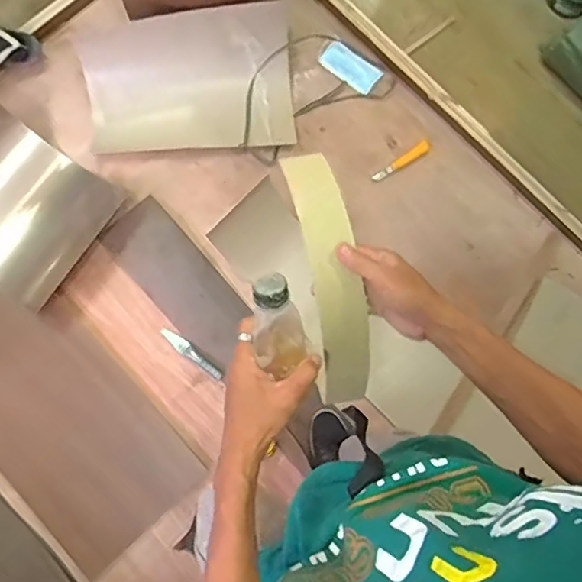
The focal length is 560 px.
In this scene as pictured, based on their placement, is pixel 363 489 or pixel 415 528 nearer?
pixel 415 528

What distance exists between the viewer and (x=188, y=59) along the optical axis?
1552mm

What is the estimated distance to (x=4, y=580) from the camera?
1.34 meters

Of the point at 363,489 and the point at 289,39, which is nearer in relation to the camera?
the point at 363,489

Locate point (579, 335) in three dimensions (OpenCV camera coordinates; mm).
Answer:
(807, 125, 1567)

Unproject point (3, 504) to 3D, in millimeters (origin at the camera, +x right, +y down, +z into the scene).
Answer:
(-745, 553, 1450)

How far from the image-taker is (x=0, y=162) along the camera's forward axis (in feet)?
5.14

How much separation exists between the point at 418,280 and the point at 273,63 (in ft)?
4.07

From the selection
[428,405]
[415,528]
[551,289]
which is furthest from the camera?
[428,405]

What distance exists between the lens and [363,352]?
648mm

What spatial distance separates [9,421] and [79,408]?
192 mm

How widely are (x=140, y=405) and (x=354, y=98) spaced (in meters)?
1.06

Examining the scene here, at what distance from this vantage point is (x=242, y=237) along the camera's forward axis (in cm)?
139.2

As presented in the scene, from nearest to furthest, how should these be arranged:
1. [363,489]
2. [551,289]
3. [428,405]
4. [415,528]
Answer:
[415,528], [363,489], [551,289], [428,405]

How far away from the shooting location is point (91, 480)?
1.44m

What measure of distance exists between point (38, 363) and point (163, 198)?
56.3 centimetres

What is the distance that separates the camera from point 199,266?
1573mm

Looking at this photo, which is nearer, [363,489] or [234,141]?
[363,489]

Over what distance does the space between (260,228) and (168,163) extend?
410 millimetres

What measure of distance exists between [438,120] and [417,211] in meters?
0.27

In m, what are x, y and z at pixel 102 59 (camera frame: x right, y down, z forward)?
(-0.525, -0.646, 1.560)

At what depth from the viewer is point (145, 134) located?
5.305 feet

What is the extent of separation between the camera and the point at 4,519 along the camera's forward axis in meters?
1.43
